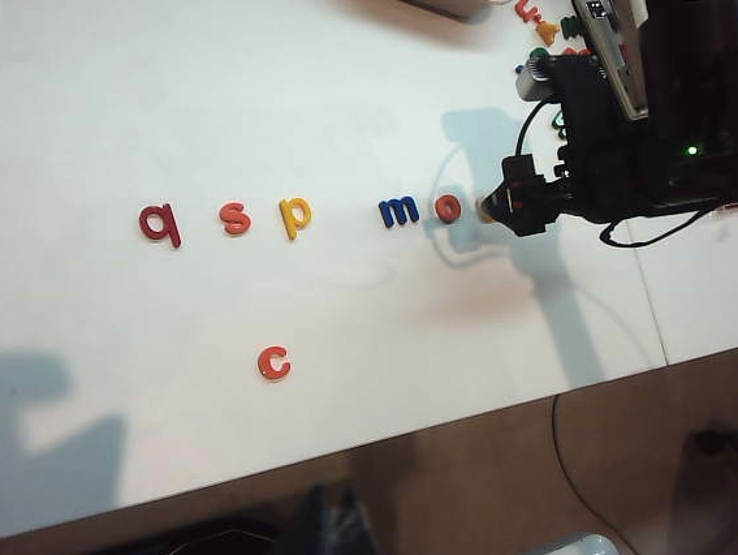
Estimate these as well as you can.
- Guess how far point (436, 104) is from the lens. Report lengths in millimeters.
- It's about 559 millimeters away.
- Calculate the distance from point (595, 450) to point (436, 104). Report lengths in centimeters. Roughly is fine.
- Close to 119 centimeters.
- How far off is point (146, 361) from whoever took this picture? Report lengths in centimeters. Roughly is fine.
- Approximately 40 centimeters.
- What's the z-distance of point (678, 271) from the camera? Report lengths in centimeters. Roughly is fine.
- Approximately 64 centimeters.
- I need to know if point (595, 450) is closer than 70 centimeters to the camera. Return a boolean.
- false
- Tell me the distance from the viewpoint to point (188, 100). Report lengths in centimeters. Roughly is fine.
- Roughly 46 centimeters from the viewpoint.
